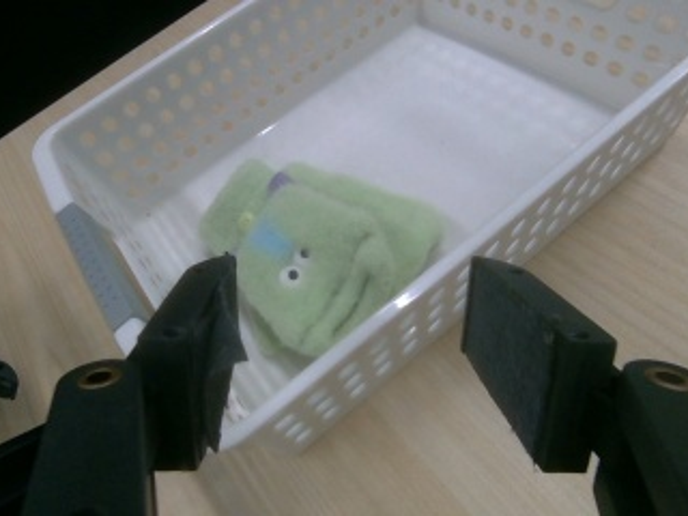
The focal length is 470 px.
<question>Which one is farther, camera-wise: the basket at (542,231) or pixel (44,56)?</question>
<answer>Pixel (44,56) is farther.</answer>
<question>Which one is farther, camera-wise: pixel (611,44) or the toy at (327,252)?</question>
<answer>Pixel (611,44) is farther.</answer>
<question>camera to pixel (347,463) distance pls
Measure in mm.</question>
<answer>About 210 millimeters.</answer>
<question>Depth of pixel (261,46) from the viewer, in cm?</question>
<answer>29.1 centimeters, roughly.</answer>
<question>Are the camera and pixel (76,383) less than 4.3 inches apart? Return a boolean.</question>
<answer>True</answer>
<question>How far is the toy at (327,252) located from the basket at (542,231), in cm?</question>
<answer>9.8 centimeters</answer>
